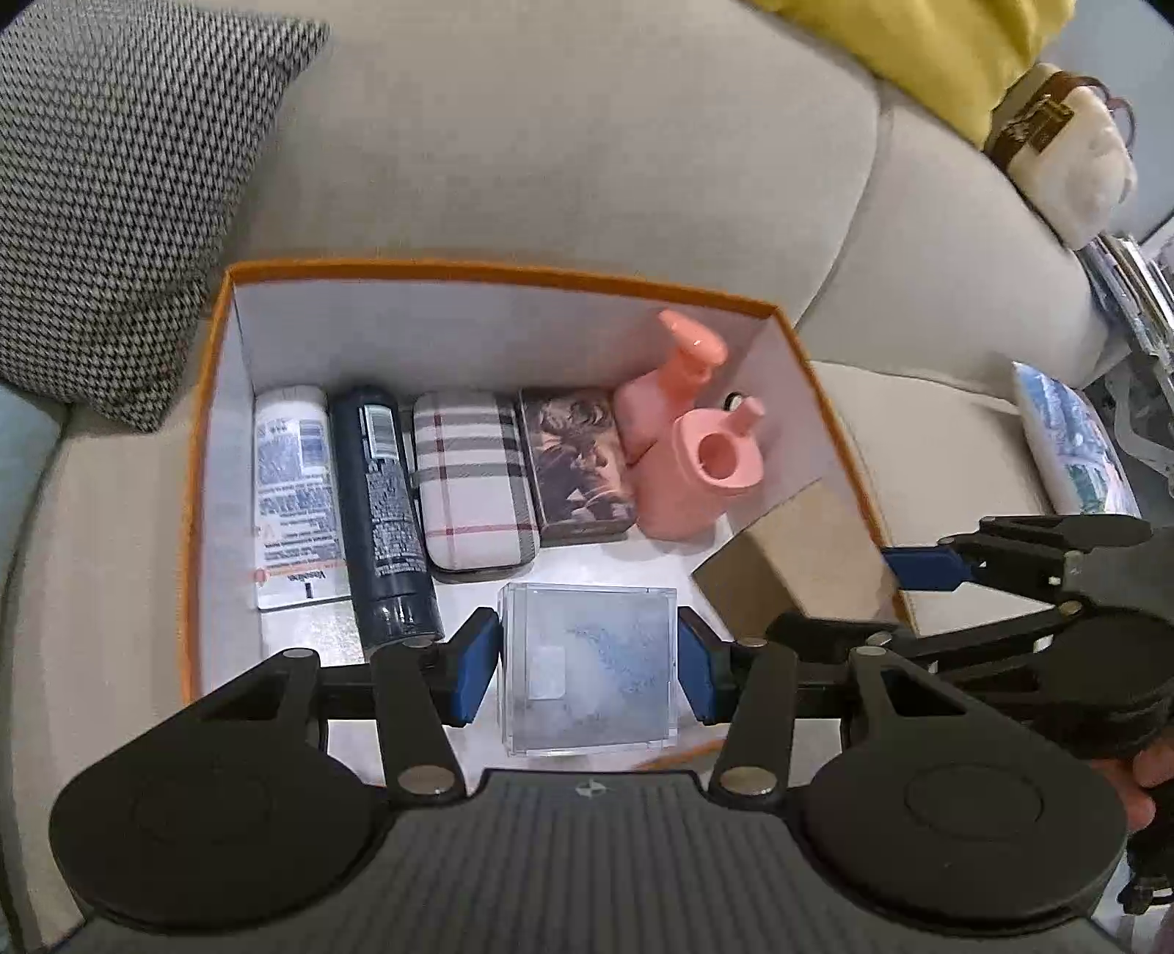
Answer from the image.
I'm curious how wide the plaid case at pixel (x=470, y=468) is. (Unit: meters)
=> About 0.058 m.
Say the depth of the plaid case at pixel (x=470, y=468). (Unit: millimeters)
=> I'd estimate 281 mm.
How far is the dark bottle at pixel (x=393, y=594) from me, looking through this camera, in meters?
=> Looks like 0.229 m.
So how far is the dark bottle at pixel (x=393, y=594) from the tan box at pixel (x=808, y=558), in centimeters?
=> Roughly 17.2 cm in a straight line.
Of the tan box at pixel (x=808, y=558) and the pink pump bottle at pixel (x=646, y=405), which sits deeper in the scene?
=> I'd go with the pink pump bottle.
